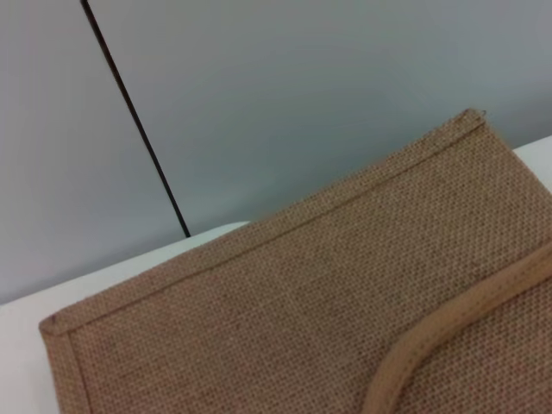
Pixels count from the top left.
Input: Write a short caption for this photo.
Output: Woven brown bag on a white surface
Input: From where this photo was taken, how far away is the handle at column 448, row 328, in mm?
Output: Roughly 216 mm.
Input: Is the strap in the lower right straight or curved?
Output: The strap is curved.
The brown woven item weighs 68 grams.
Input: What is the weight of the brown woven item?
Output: 68 grams
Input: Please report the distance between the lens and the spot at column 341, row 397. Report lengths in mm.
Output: Roughly 211 mm.
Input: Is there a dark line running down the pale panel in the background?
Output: Yes, there is.
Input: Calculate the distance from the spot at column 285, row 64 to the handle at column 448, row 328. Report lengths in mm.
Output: Roughly 144 mm.
